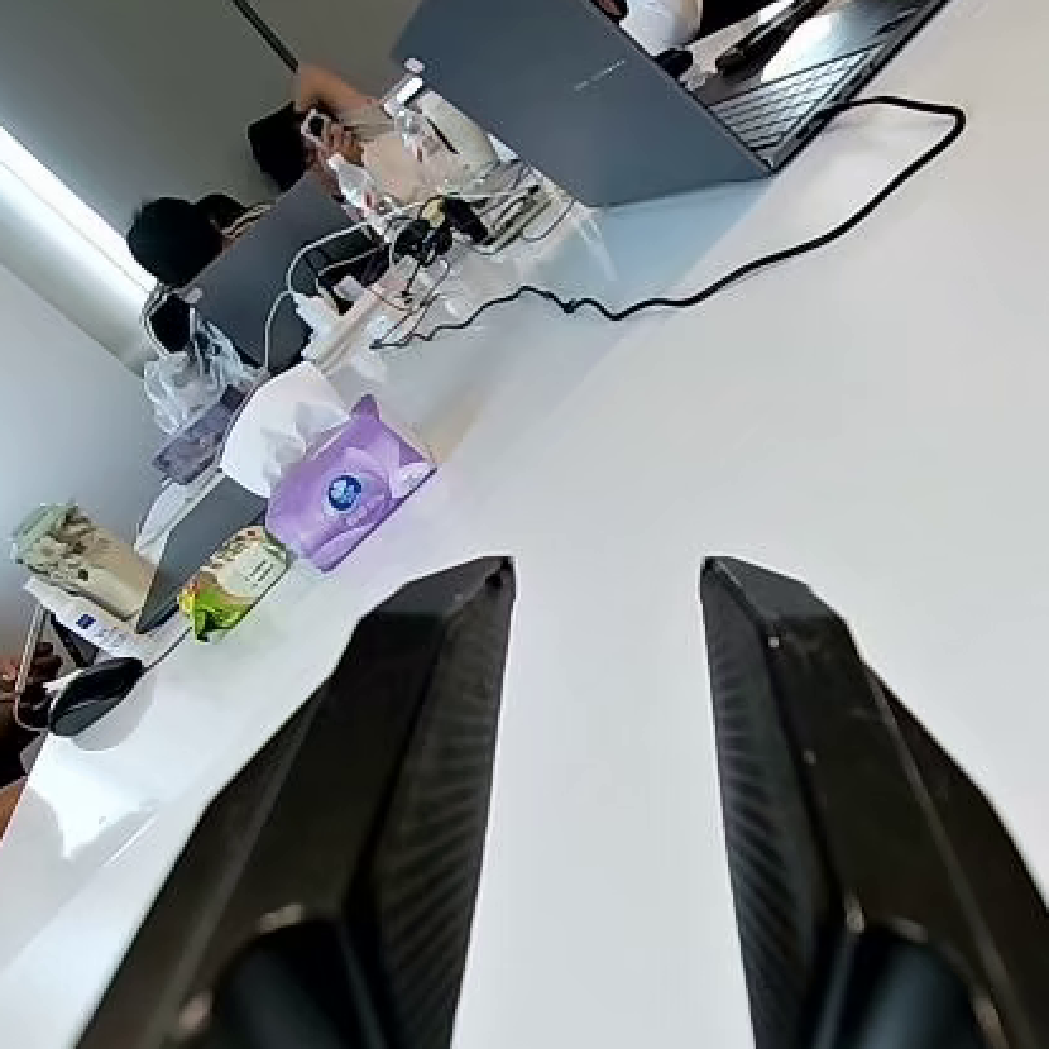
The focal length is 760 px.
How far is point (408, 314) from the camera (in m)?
1.060
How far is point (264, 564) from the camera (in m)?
0.643
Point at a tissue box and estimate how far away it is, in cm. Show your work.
Position in the image: (347, 489)
Opposite edges: (283, 543), (397, 436)
Apparent size = √((397 − 283)² + (543 − 436)²) = 156 px
Real size ≈ 11.3 cm
Depth = focal length × real size / apparent size = 760 × 11.3 / 156 = 55.1 cm
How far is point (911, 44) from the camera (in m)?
0.557
